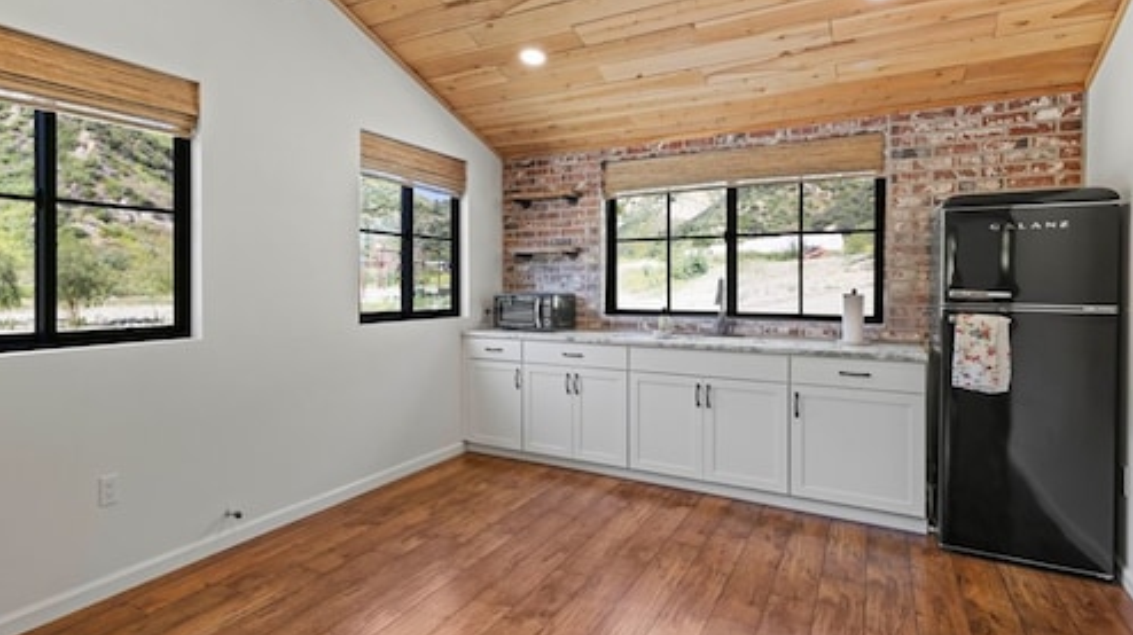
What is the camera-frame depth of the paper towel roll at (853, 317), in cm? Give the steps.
Edges: (852, 290), (852, 345)
True span across the view: about 30.8 cm
Span in pixels = 345 - 290 = 55 px
Focal length: about 670 px
Distance = focal length * true span / span in pixels = 670 * 30.8 / 55 = 375.2 cm
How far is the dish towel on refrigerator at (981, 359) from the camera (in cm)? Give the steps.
Edges: (982, 314), (982, 393)
True span across the view: about 35.5 cm
Span in pixels = 393 - 314 = 79 px
Distance = focal length * true span / span in pixels = 670 * 35.5 / 79 = 301.1 cm
